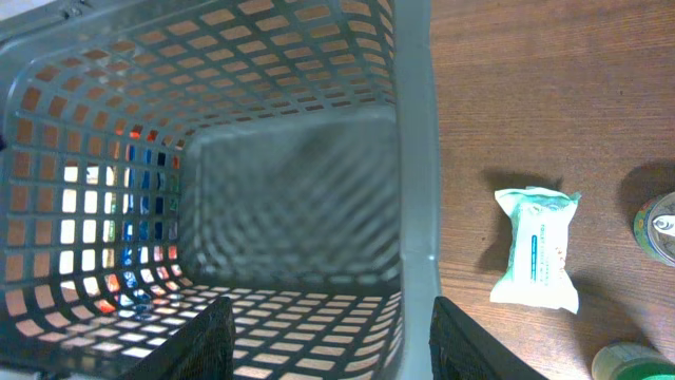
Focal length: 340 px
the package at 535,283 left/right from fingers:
20.1 cm right
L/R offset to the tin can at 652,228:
29.6 cm right
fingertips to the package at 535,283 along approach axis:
20.1 cm
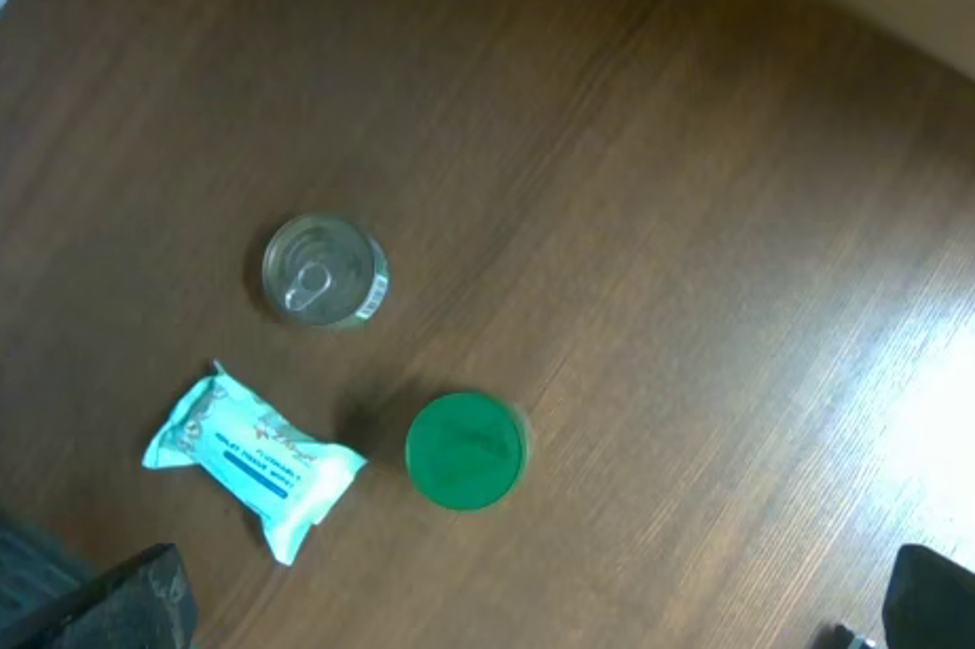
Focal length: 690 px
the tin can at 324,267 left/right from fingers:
14.3 cm left
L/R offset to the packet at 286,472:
16.3 cm left
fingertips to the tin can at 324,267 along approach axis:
35.0 cm
